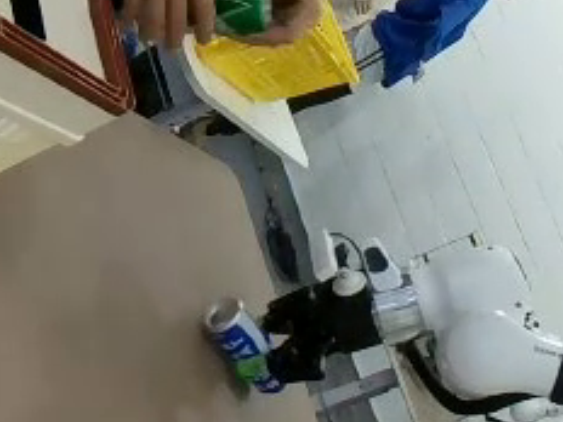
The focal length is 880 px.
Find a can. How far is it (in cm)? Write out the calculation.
Pixel: (231, 328)
Edge pixels: (213, 304), (277, 392)
Span in the image = √((277 - 213)² + (392 - 304)²) = 109 px
Physical span ≈ 13.7 cm
Distance from the camera = focal length · physical span / span in the image = 880 · 13.7 / 109 = 110.6 cm
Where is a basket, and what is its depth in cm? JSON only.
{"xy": [270, 78], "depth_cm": 143.8}
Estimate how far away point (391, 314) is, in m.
1.01
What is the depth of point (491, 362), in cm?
96.9
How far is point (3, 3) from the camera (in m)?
0.53
